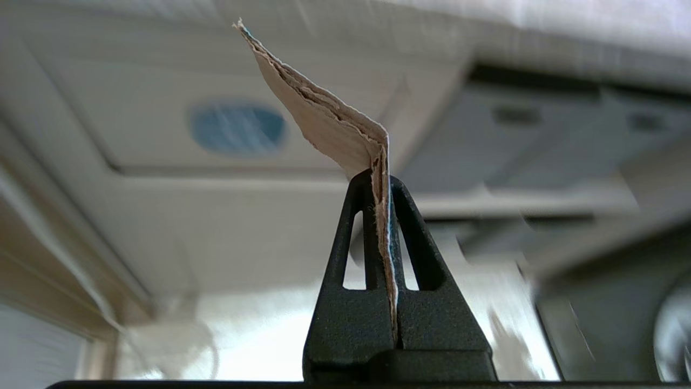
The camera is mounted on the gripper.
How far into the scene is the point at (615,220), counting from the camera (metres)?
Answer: 0.927 metres.
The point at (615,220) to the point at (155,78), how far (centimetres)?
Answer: 110.0 centimetres.
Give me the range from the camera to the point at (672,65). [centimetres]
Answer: 32.0 centimetres.
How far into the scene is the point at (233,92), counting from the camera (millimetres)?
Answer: 325 millimetres.
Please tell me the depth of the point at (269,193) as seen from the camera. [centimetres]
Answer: 50.7 centimetres.
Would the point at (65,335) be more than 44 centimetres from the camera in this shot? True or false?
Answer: True.
